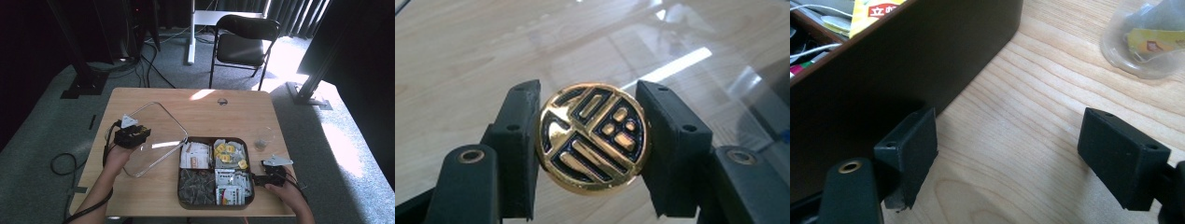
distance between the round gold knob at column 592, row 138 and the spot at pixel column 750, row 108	209 millimetres.
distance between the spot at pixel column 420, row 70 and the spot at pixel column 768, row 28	325 millimetres.
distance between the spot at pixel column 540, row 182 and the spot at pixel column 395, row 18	209 millimetres.
